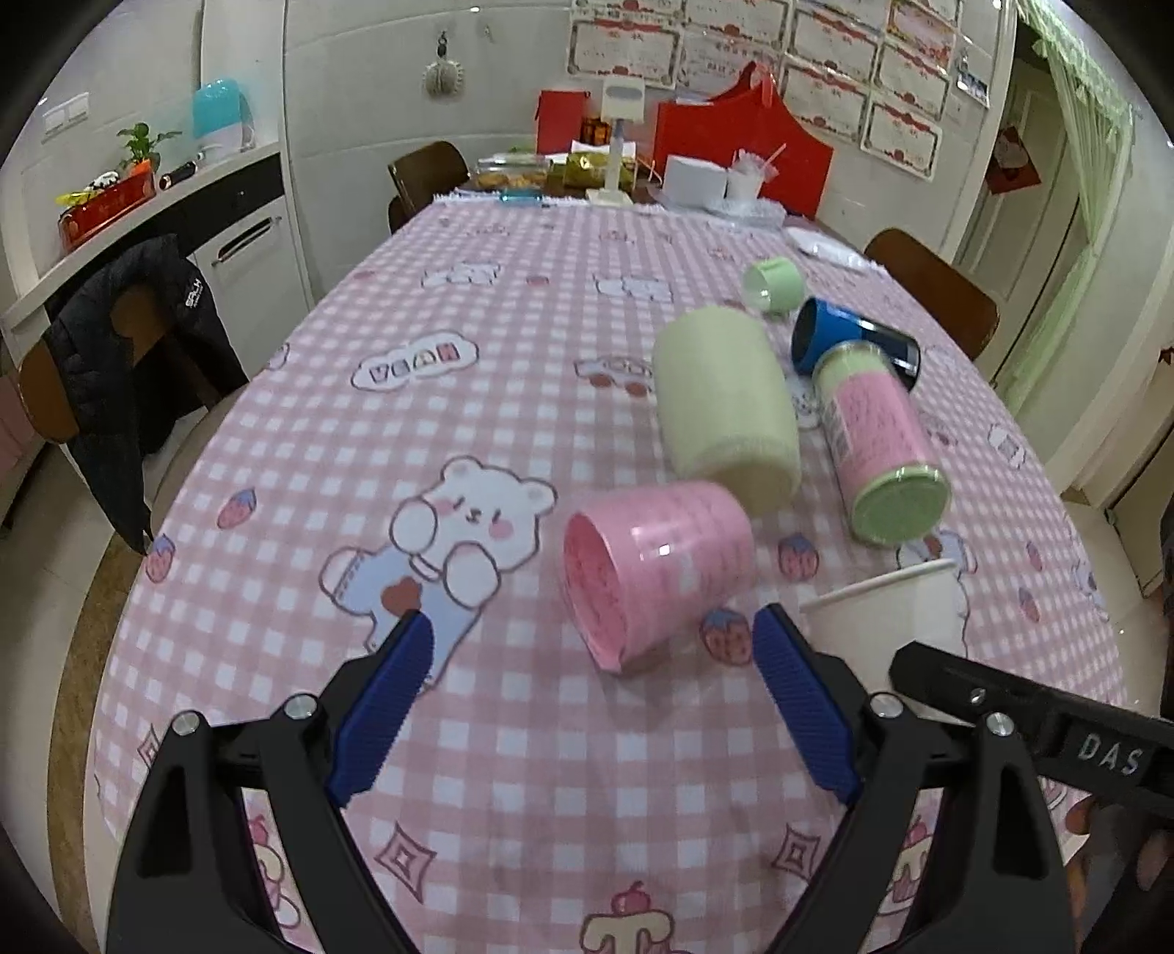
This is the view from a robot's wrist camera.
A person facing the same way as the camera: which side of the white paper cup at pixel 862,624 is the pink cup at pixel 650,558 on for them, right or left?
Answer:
left
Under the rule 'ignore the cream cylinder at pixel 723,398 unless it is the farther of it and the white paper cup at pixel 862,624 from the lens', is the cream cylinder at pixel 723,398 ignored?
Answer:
no
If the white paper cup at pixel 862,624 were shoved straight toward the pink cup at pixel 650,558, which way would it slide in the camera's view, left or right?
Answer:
left
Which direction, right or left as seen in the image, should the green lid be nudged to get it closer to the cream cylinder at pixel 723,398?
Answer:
left
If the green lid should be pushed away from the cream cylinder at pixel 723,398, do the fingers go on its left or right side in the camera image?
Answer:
left
